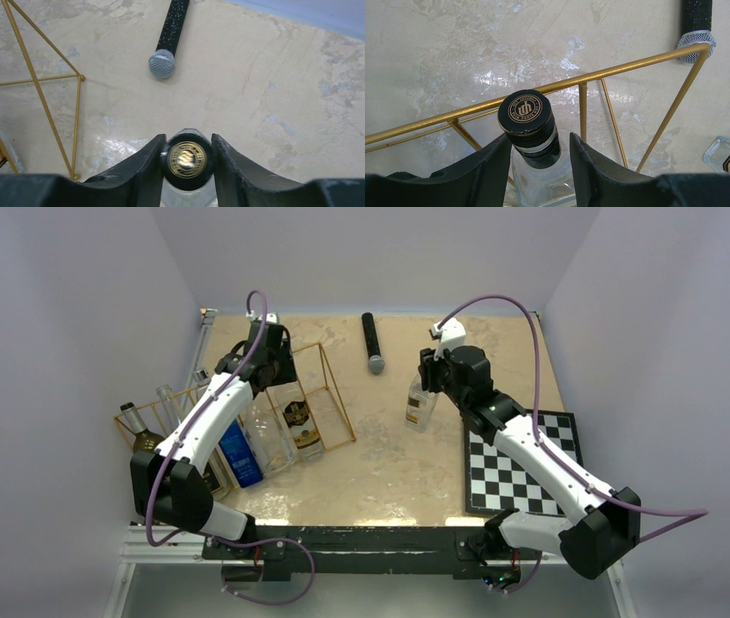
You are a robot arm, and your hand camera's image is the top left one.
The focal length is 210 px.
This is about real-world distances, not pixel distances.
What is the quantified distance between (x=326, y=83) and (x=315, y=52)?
76 millimetres

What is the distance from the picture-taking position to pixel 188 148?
0.362 feet

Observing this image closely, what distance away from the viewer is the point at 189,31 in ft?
1.567

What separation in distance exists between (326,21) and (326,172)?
0.341 metres

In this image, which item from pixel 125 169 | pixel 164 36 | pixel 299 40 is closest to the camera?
pixel 125 169

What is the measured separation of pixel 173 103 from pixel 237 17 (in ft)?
0.832

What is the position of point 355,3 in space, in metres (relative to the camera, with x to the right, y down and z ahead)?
(0.362, -0.209, 0.442)

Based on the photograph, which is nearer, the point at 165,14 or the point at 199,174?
the point at 199,174

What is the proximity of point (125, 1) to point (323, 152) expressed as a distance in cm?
52.4

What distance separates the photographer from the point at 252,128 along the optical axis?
39.5 centimetres

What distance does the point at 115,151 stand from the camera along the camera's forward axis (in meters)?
0.384

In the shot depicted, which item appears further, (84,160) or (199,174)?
(84,160)

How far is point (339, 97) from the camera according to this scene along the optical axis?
0.415 meters

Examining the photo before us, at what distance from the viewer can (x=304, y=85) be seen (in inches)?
16.76

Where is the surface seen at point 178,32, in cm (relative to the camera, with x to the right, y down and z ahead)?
(-0.8, -14.2, 43.8)

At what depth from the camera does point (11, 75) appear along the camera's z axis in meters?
0.444

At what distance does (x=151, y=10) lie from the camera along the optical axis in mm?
500

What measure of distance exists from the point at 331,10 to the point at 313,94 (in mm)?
209

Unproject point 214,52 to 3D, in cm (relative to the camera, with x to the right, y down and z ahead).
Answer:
(6.9, -10.7, 45.7)

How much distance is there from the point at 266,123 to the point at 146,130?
0.735ft

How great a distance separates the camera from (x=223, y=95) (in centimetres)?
42.1

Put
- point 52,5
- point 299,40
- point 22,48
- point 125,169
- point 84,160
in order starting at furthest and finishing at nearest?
1. point 52,5
2. point 299,40
3. point 84,160
4. point 22,48
5. point 125,169

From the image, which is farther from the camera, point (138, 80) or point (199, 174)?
point (138, 80)
